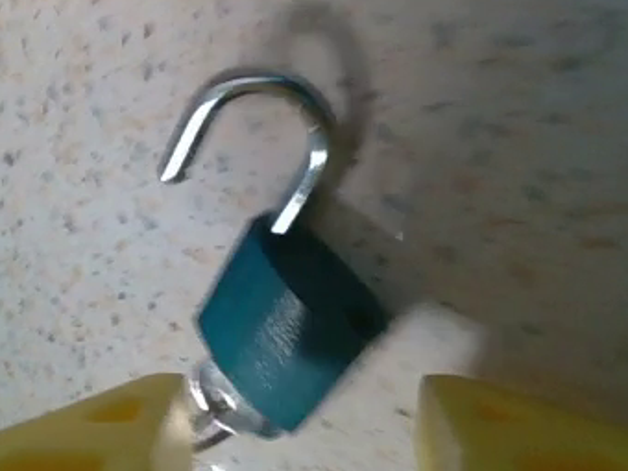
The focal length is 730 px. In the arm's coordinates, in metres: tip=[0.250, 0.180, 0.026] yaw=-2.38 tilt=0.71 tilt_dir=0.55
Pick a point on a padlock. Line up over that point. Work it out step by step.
Padlock: at (289, 329)
Going straight down, the gripper lands at: (337, 385)
Gap right in the picture: about -0.007 m
Gap up in the picture: about 0.008 m
Picture right, in the arm's axes = (cos(yaw), sin(yaw)) = (cos(-2.38), sin(-2.38)) = (-0.724, -0.690)
Picture up, in the arm's axes = (-sin(yaw), cos(yaw)) = (0.690, -0.724)
Move = gap right * picture right + gap up * picture up = -0.007 * (-0.724, -0.690) + 0.008 * (0.690, -0.724) = (0.011, -0.001) m
Target = tip + move = (0.250, 0.180) + (0.011, -0.001) = (0.261, 0.179) m
Length of the move = sqrt(0.011^2 + (-0.001)^2) = 0.011 m
Lined up already (within 0.02 m)? 0.011 < 0.02, so yes
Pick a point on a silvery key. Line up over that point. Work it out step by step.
Silvery key: at (209, 403)
Going straight down, the gripper lands at: (337, 385)
Gap right in the picture: about -0.033 m
Gap up in the picture: about -0.023 m
Picture right, in the arm's axes = (cos(yaw), sin(yaw)) = (cos(-2.38), sin(-2.38)) = (-0.724, -0.690)
Picture up, in the arm's axes = (-sin(yaw), cos(yaw)) = (0.690, -0.724)
Move = gap right * picture right + gap up * picture up = -0.033 * (-0.724, -0.690) + (-0.023) * (0.690, -0.724) = (0.008, 0.039) m
Target = tip + move = (0.250, 0.180) + (0.008, 0.039) = (0.258, 0.219) m
Length of the move = sqrt(0.008^2 + 0.039^2) = 0.040 m
Lined up already (within 0.02 m)? 0.040 >= 0.02, so no
